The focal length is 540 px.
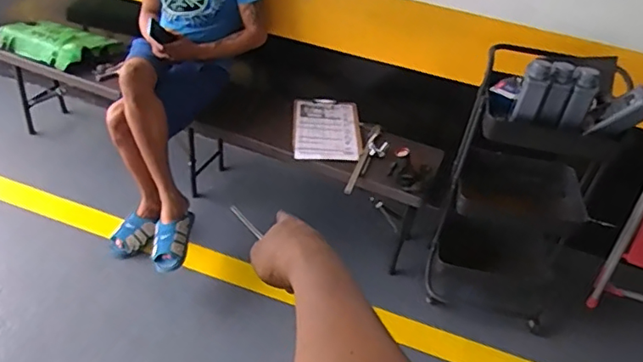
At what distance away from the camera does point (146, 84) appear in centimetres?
152.5

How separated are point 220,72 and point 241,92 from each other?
400mm

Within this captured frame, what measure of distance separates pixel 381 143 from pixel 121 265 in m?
0.922

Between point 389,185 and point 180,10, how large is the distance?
0.863 meters

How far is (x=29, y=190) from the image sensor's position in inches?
75.43

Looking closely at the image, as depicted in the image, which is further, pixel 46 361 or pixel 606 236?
pixel 606 236

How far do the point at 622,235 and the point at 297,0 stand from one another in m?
1.314

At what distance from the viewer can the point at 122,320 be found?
5.331 feet

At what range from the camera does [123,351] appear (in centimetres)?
155.7

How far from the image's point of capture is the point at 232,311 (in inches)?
63.17

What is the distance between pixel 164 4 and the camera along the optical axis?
1741 mm

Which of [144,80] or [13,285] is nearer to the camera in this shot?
[144,80]

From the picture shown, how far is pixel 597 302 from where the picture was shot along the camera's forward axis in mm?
1832

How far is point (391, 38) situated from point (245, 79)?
2.045ft

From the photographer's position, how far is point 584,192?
1581 millimetres

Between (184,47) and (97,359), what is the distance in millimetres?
953

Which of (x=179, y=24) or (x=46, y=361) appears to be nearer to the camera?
(x=46, y=361)

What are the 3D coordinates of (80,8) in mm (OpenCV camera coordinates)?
(-932, -666, 2091)

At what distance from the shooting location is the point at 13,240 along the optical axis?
1780 millimetres

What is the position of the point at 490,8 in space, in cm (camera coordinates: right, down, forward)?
(52.8, -53.8, 168.9)

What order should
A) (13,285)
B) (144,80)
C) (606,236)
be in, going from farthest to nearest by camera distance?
(606,236) > (13,285) > (144,80)

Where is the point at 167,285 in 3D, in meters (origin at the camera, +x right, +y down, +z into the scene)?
(-0.482, 0.328, 1.696)

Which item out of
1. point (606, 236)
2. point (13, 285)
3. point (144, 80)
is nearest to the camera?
point (144, 80)
